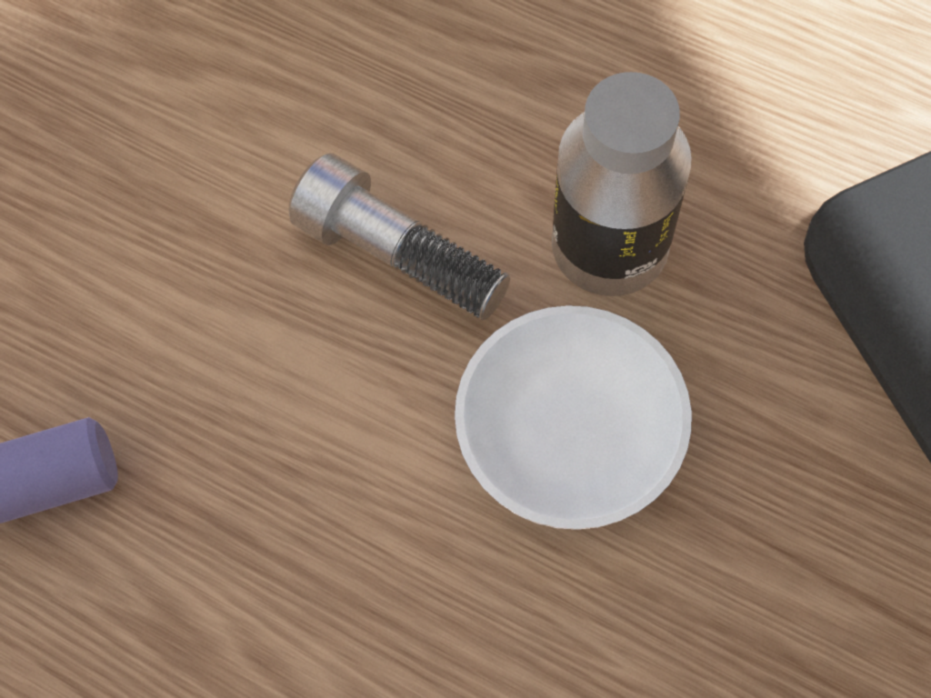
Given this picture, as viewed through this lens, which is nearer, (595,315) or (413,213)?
(595,315)

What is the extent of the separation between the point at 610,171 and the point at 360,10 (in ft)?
0.561

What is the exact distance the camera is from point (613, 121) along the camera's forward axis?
0.426 metres

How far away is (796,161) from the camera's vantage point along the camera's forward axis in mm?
523

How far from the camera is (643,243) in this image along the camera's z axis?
0.465 meters

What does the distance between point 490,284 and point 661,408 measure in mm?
75

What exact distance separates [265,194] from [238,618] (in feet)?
0.539

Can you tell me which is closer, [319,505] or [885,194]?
[319,505]

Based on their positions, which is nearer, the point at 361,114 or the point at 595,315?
the point at 595,315

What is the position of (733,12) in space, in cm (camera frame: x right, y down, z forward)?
(10.9, -13.7, 55.0)

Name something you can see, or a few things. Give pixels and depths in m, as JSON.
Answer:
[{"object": "bottle", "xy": [620, 185], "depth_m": 0.437}]

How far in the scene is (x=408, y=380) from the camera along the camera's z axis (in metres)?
0.492

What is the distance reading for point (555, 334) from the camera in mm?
484

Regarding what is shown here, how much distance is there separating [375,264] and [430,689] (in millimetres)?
159

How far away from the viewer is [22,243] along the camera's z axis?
517 mm

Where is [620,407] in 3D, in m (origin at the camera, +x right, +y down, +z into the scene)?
(0.055, 0.021, 0.482)

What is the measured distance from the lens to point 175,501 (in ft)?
1.564

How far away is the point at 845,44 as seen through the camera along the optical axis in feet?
1.781
